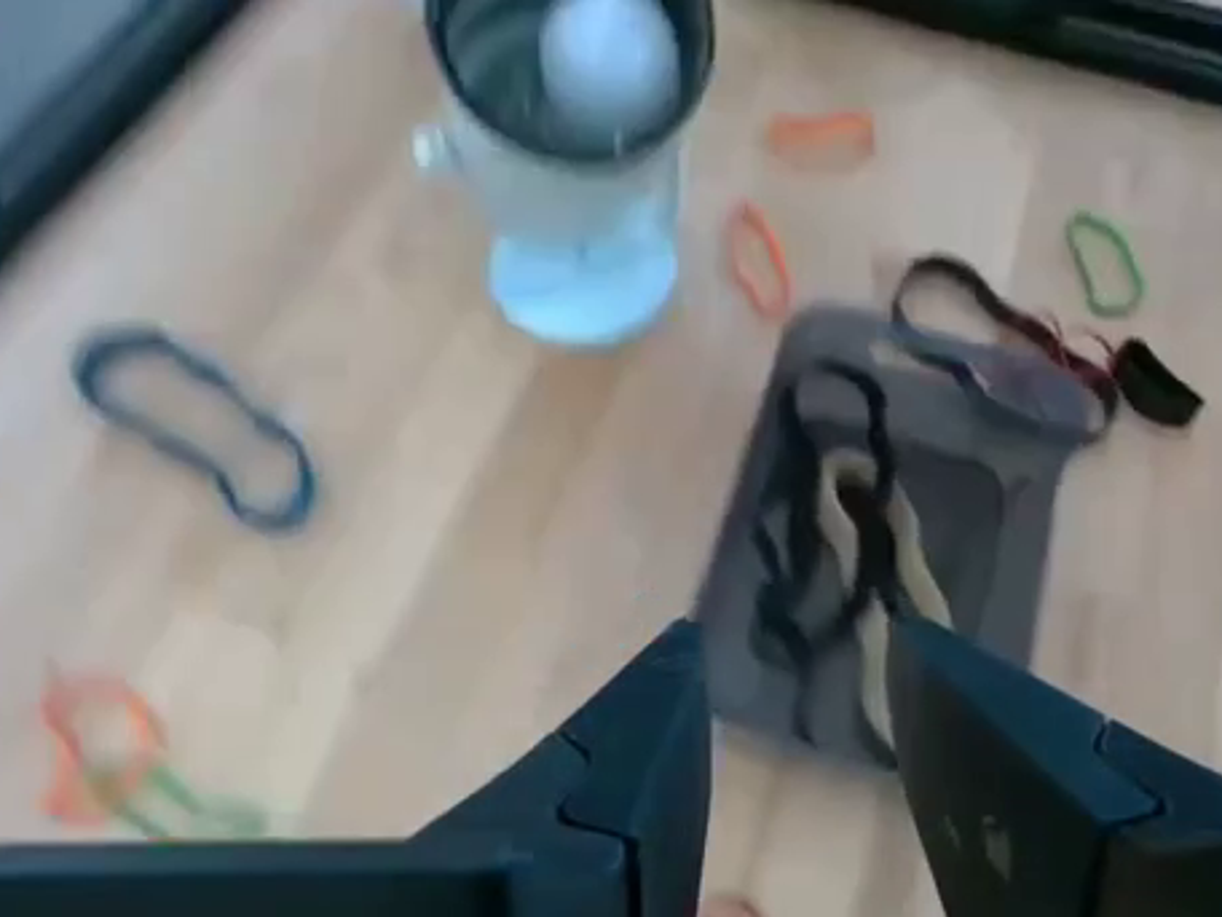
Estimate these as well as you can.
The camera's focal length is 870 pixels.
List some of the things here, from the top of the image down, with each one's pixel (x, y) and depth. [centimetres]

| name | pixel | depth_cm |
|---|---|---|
| white ball | [609, 68] | 33.8 |
| orange rubber band | [829, 138] | 55.1 |
| orange rubber band | [746, 223] | 51.6 |
| black rubber band | [912, 339] | 39.4 |
| blue rubber band | [97, 355] | 45.3 |
| black rubber band | [1140, 374] | 46.3 |
| gray plastic tray | [979, 473] | 44.6 |
| orange rubber band | [76, 795] | 35.9 |
| green rubber band | [229, 819] | 35.9 |

